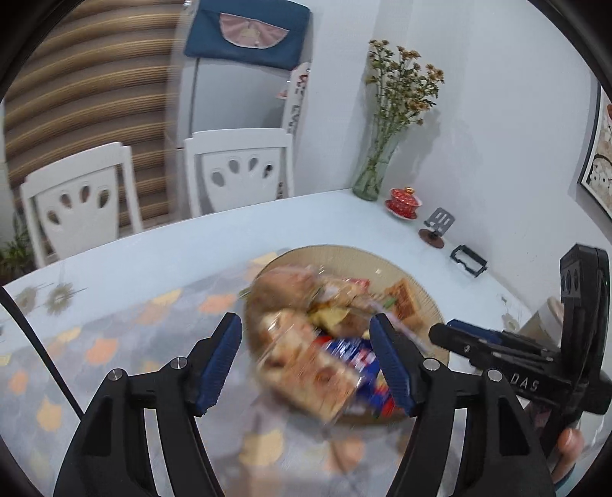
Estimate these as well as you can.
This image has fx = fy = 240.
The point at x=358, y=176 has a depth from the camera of 78 cm.
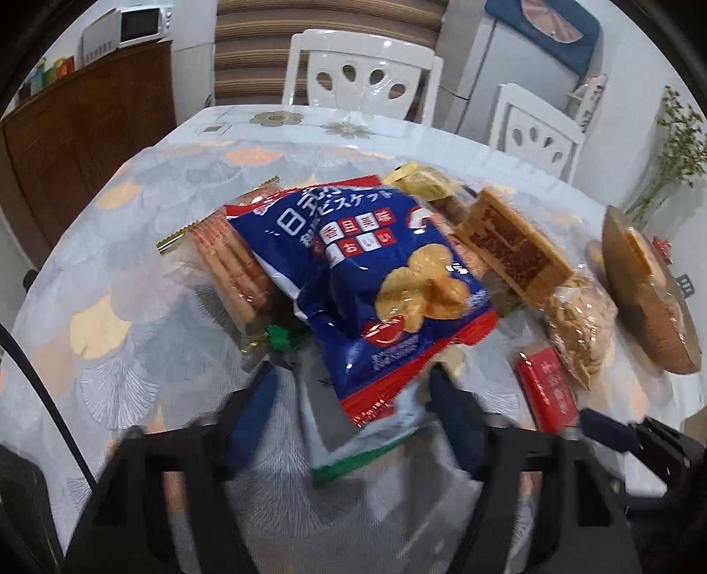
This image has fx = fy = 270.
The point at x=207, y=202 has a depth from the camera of 18 cm.
